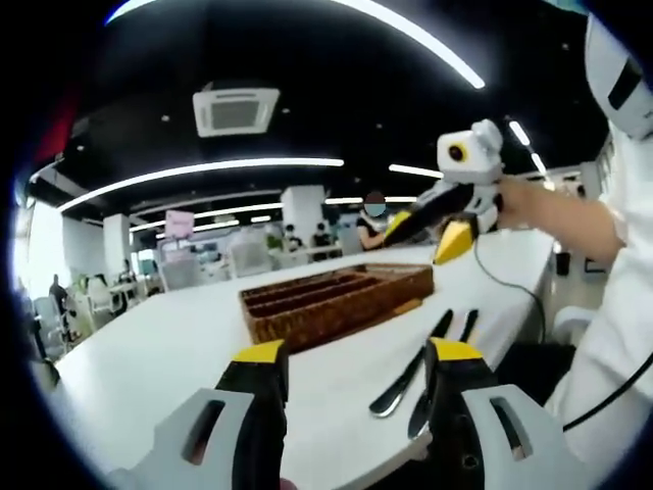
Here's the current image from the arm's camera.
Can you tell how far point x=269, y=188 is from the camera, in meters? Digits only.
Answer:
3.954
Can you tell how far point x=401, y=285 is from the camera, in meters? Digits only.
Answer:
0.348
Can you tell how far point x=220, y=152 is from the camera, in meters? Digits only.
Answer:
2.546
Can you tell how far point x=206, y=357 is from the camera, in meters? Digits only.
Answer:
0.225
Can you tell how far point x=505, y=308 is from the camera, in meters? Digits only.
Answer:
0.242
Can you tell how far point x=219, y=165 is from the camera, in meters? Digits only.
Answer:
2.616
